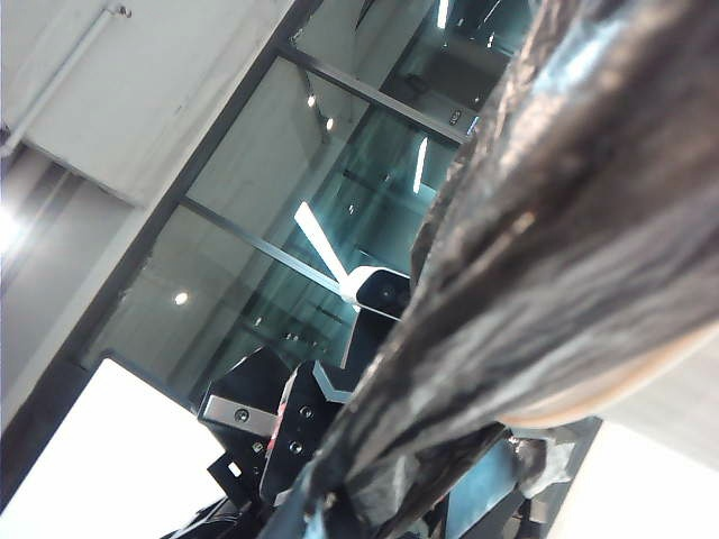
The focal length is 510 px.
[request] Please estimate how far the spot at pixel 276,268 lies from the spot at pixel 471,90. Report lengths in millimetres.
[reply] 1778 mm.
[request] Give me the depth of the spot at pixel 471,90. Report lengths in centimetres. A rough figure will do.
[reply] 345 cm.
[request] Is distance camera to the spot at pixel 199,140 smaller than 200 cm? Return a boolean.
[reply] False
